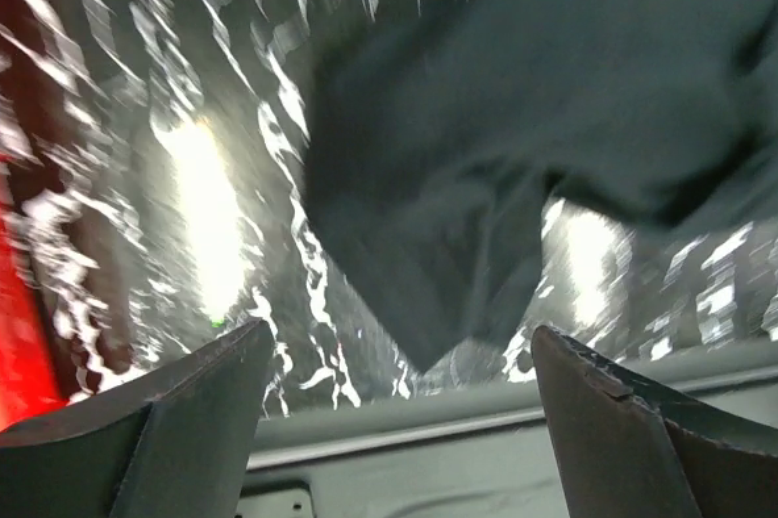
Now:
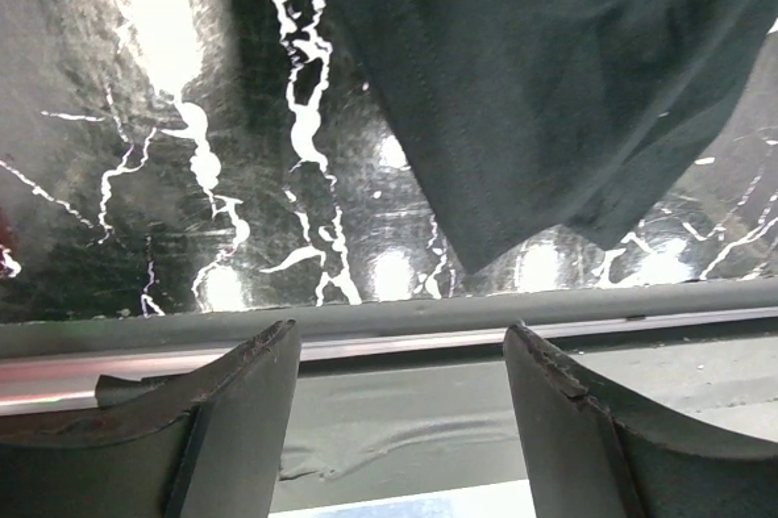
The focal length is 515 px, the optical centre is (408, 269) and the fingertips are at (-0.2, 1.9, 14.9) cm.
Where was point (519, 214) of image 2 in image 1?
[442, 333]
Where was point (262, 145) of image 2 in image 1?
[296, 314]
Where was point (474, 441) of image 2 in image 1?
[459, 515]
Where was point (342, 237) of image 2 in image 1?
[344, 360]
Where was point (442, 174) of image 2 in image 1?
[393, 316]
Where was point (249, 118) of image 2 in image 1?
[289, 301]
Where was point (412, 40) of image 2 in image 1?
[362, 256]
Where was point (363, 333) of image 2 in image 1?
[368, 431]
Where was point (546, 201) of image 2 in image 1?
[454, 325]
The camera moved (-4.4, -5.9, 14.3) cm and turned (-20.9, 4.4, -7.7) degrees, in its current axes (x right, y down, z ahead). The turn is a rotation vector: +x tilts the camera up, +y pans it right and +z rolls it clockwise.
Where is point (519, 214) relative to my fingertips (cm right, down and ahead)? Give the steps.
Same point in image 1: (442, 333)
Lens distortion: small
Corrected for the turn = (442, 333) rotated by (20.9, -4.4, 7.7) degrees = (406, 144)
Disparity in x = 406 − 519 = -113 px
Pixels from centre = 406 − 408 = -2 px
Depth = (focal length × move right − pixels from centre × move ahead) / disparity = (515 × (-4.4) − (-2) × 14.3) / (-113) = (-2266 − (-28.6)) / (-113) = -2237.4 / (-113) = 19.8 cm
Right of the camera = (x − centre x) × depth / focal length = (519 − 408) × 19.8 / 515 = 4.3 cm
Down from the camera = (y − centre y) × depth / focal length = (214 − 269) × 19.8 / 515 = -2.1 cm
From the fingertips = (right, down, depth) − fingertips = (4.3, -2.1, 19.8) − (-0.2, 1.9, 14.9) = (4.5, -4.0, 4.9) cm
Would closing now pinch that exact spot? no
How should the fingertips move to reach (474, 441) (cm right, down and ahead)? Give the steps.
Same point in image 1: (459, 515)
Lens distortion: small
Corrected for the turn = (459, 515) rotated by (20.9, -4.4, 7.7) degrees = (398, 312)
Disparity in y = 312 − 441 = -129 px
Pixels from centre = 312 − 269 = 43 px
Depth = (focal length × move down − pixels from centre × move ahead) / disparity = (515 × (-5.9) − 43 × 14.3) / (-129) = (-3038.5 − 614.9) / (-129) = -3653.4 / (-129) = 28.3 cm
Right of the camera = (x − centre x) × depth / focal length = (474 − 408) × 28.3 / 515 = 3.6 cm
Down from the camera = (y − centre y) × depth / focal length = (441 − 269) × 28.3 / 515 = 9.5 cm
From the fingertips = (right, down, depth) − fingertips = (3.6, 9.5, 28.3) − (-0.2, 1.9, 14.9) = (3.8, 7.6, 13.4) cm
Would closing now pinch that exact spot? no
